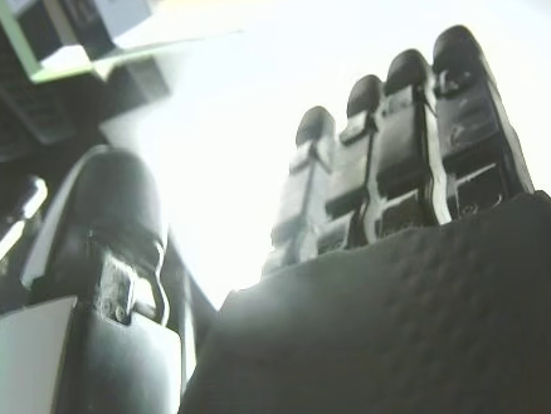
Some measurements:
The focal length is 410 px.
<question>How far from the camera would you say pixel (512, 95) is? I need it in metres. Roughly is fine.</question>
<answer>Looks like 0.38 metres.</answer>
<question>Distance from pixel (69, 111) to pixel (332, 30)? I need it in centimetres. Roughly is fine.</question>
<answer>Just about 40 centimetres.</answer>
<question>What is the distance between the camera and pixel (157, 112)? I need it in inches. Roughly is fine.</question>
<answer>Somewhere near 24 inches.</answer>
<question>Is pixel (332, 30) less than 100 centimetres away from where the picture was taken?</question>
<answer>Yep.</answer>
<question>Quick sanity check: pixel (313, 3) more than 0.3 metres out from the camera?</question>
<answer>Yep.</answer>
